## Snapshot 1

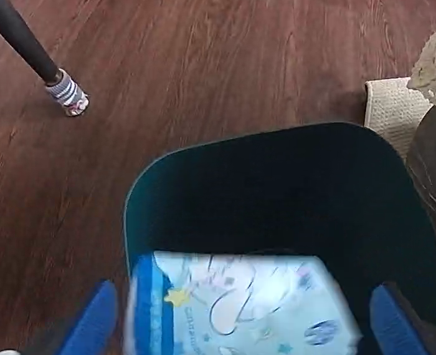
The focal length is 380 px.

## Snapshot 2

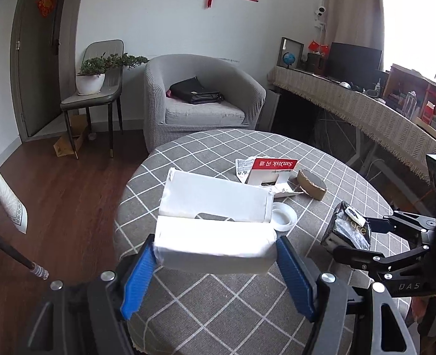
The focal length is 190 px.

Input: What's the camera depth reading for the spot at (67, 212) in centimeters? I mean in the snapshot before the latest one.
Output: 56.1 cm.
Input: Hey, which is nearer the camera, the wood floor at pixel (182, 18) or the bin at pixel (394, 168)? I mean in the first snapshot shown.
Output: The bin.
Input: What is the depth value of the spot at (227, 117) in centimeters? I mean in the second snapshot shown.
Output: 110.7 cm.
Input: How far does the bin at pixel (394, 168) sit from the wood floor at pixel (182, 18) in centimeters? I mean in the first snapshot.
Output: 61.1 cm.
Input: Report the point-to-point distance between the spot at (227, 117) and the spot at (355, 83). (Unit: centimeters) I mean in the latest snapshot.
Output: 110.8 cm.
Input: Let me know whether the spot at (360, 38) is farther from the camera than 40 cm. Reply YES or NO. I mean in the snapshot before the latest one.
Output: YES.
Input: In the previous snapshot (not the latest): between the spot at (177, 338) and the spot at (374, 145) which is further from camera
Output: The spot at (374, 145).
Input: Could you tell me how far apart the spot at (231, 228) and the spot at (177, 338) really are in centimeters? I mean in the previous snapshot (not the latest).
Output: 34.8 cm.
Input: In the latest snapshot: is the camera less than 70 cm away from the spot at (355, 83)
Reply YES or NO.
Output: NO.
